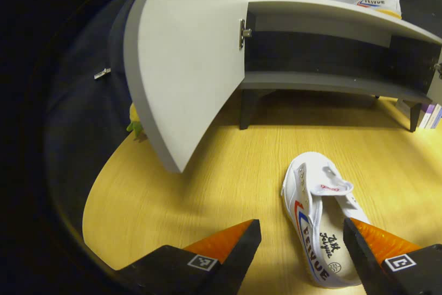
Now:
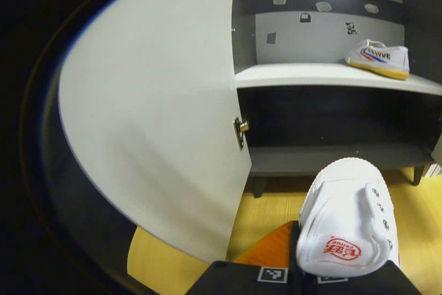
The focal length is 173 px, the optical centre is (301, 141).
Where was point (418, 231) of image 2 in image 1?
[427, 173]
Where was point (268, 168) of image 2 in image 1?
[262, 80]
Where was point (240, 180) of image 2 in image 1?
[233, 74]
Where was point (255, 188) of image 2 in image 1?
[242, 117]
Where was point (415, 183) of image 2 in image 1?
[412, 130]
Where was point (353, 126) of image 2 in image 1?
[347, 69]
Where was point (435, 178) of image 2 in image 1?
[429, 130]
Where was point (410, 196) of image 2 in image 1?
[409, 140]
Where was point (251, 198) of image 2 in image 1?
[235, 130]
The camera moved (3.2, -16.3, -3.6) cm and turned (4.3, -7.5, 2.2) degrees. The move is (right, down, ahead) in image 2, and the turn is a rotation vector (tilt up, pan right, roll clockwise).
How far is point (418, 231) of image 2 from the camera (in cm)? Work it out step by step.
Match in image 1: (427, 173)
Lens distortion: too large to triangulate
Estimated depth ≈ 29.6 cm
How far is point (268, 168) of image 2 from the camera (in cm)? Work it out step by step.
Match in image 1: (262, 80)
Lens distortion: too large to triangulate
Estimated depth ≈ 34.8 cm
